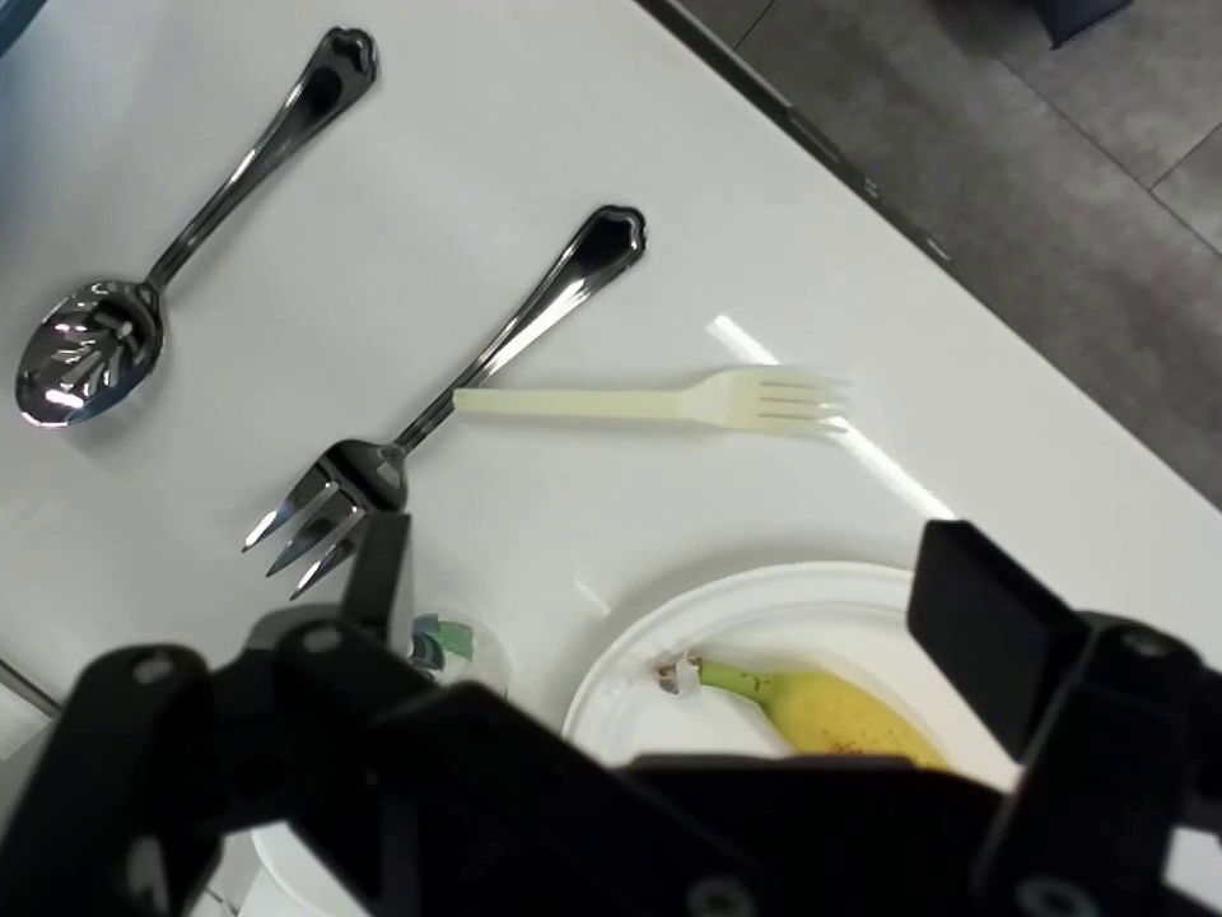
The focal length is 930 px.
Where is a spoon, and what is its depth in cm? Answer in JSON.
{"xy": [103, 336], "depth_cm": 39.5}
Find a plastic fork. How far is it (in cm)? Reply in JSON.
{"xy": [651, 404], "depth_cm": 37.0}
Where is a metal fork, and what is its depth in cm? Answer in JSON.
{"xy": [521, 333], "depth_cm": 36.9}
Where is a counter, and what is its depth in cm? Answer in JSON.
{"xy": [339, 280], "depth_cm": 38.2}
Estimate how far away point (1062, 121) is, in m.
1.078
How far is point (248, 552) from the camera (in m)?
0.437
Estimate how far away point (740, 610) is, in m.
0.374
